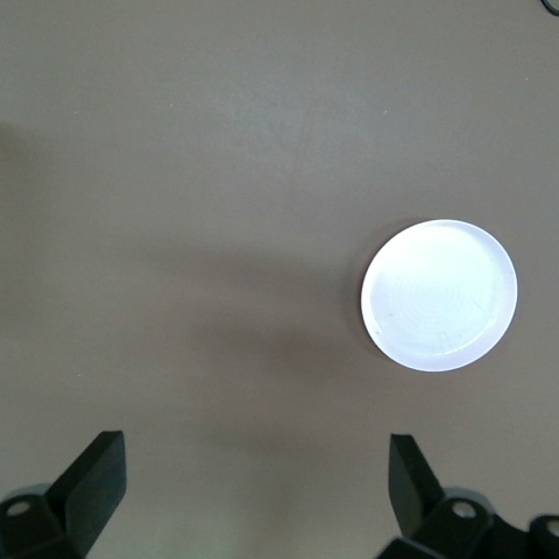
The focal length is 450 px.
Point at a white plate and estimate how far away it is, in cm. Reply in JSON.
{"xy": [440, 295], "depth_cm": 54.7}
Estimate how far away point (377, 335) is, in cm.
55.0
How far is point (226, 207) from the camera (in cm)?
53.0
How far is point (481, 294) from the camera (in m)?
0.546
